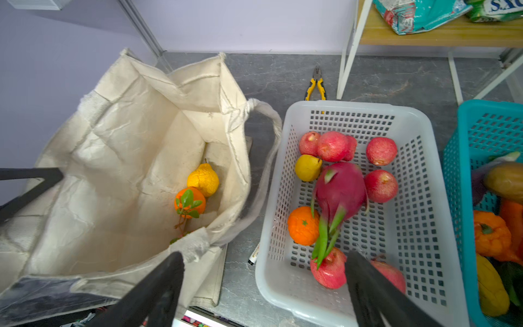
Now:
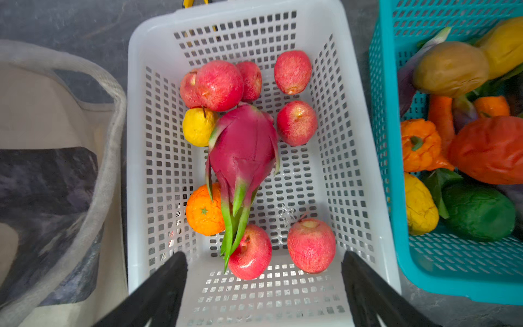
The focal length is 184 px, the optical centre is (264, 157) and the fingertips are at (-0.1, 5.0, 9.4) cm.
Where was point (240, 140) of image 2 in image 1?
[345, 183]
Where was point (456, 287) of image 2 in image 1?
out of view
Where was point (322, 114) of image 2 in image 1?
[402, 185]
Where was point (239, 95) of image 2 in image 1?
[344, 155]
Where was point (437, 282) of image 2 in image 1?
out of view
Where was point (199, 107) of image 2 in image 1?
[311, 155]
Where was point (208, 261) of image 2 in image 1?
[288, 267]
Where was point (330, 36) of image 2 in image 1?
[418, 136]
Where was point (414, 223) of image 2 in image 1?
[483, 297]
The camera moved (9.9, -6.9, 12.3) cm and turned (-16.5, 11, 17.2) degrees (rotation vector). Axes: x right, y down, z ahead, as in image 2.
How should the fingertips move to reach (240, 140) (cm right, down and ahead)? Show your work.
Same point in image 1: (345, 183)
Lens distortion: small
With the camera's turn undone = (345, 183) rotated by (16.5, -11, -17.2) degrees = (303, 111)
Parallax in x = 303 - 240 = 63 px
Pixels from centre = 303 - 264 = 39 px
Depth = (focal length · move right - pixels from centre · move ahead) / parallax = (184 · 9.9 - 39 · 12.3) / 63 = (1821.6 - 479.7) / 63 = 1341.9 / 63 = 21.3 cm
Right of the camera ≈ -2.8 cm
Down from the camera ≈ -1.8 cm
From the fingertips = (right, down, depth) - fingertips = (-2.8, -1.8, 21.3) - (-0.1, 5.0, 9.4) = (-2.7, -6.8, 11.9) cm
Between the fingers? no
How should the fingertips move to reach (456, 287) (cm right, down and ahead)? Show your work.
Same point in image 1: out of view, so can't triangulate
Depth ≈ 16.5 cm
Right of the camera ≈ 17.3 cm
Down from the camera ≈ 11.1 cm
From the fingertips = (right, down, depth) - fingertips = (17.3, 11.1, 16.5) - (-0.1, 5.0, 9.4) = (17.4, 6.1, 7.1) cm
Between the fingers? no
